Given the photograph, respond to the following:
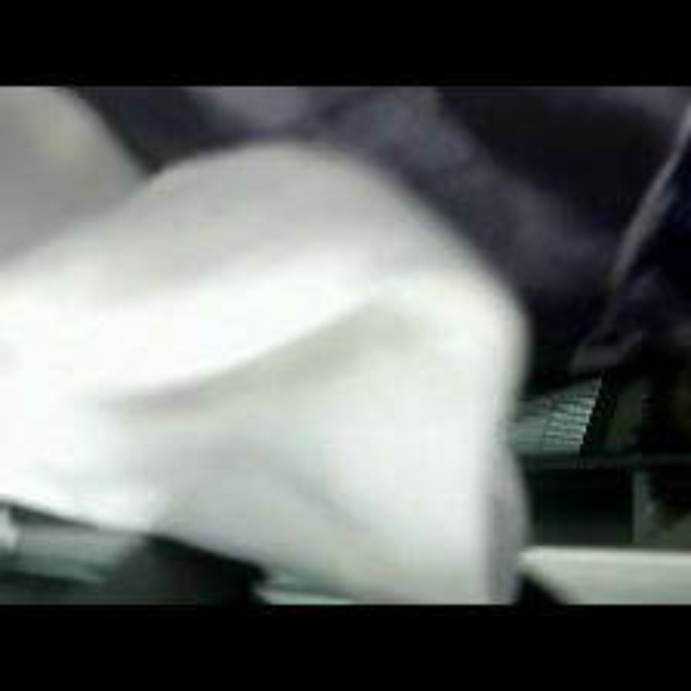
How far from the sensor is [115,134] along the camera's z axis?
0.152 metres

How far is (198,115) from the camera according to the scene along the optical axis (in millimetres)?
138

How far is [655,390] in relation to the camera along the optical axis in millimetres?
132

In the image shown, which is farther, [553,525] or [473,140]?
[553,525]

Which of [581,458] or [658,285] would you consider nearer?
[658,285]

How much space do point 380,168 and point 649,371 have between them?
0.201 ft

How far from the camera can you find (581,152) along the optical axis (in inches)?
4.25

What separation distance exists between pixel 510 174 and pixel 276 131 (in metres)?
0.044

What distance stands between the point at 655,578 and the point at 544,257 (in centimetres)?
8.5

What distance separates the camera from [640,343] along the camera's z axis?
0.414 feet

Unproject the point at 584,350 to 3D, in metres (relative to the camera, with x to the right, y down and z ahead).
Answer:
(0.053, -0.006, 0.133)

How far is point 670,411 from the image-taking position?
0.438 ft

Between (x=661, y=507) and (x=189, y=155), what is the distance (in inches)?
4.90

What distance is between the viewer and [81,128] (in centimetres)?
15.0

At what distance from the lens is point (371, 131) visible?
12.2cm

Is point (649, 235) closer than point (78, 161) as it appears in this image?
Yes

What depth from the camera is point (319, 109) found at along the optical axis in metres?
0.124

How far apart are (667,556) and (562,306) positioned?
6.7 centimetres

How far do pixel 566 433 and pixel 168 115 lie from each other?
105 millimetres

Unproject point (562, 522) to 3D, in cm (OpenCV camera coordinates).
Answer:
(6.3, 3.3, 17.0)

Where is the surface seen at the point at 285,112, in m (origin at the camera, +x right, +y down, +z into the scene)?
(-0.003, -0.049, 0.128)
